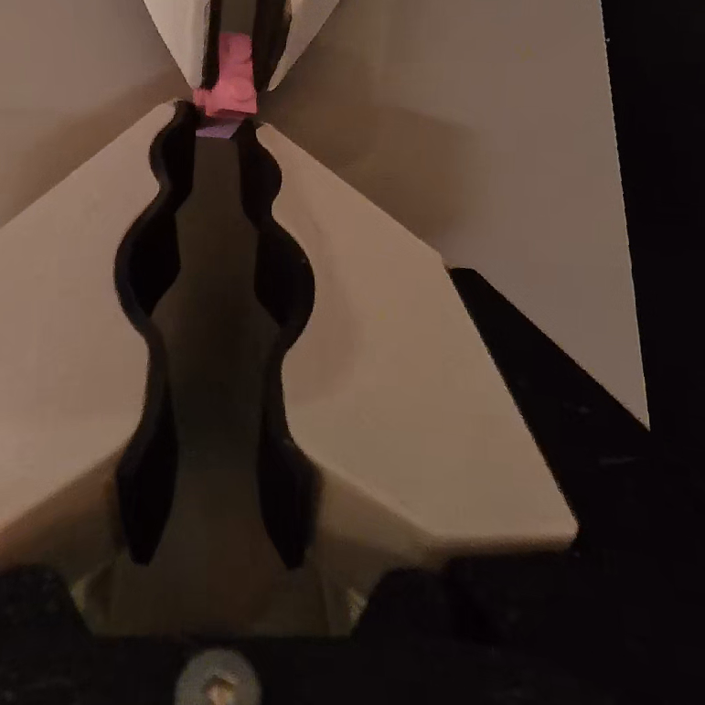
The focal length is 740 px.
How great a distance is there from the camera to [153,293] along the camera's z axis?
9.7 cm

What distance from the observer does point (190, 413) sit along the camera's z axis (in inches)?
5.64

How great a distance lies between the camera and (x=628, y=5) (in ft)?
0.627

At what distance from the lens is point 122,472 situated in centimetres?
7.1

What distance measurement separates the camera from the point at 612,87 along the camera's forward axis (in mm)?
196

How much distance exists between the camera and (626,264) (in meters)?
0.186

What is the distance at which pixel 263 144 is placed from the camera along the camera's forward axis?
0.383ft

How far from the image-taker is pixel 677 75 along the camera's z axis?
0.611 ft

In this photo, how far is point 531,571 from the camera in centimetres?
7.1
